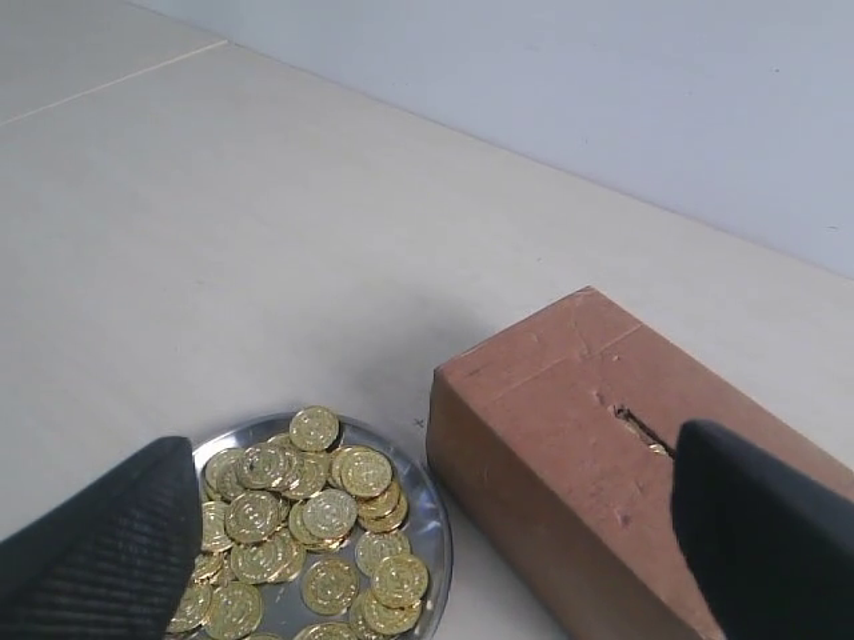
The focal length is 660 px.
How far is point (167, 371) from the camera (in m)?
0.510
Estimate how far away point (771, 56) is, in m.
0.557
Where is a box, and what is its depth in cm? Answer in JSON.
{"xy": [541, 447], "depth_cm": 34.4}
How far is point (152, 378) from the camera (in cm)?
50.4
